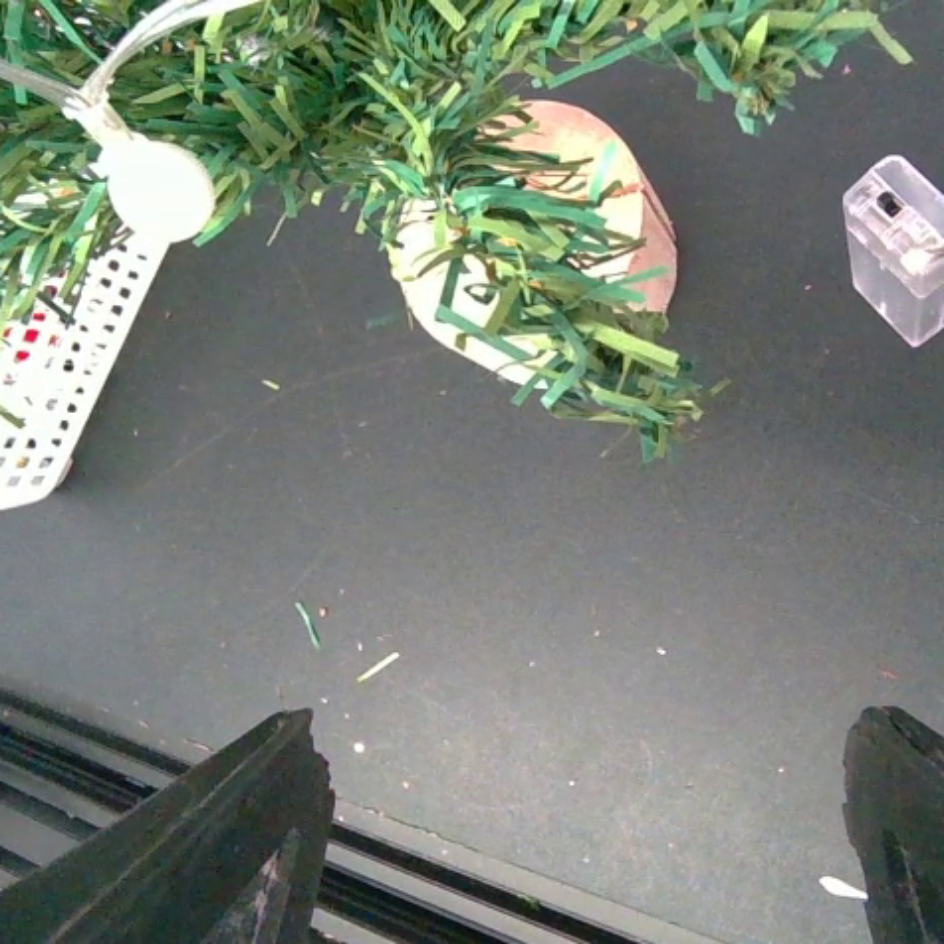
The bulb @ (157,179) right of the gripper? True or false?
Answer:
false
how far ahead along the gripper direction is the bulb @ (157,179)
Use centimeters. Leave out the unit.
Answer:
5.6
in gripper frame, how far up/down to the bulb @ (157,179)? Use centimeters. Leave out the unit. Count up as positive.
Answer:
6.1
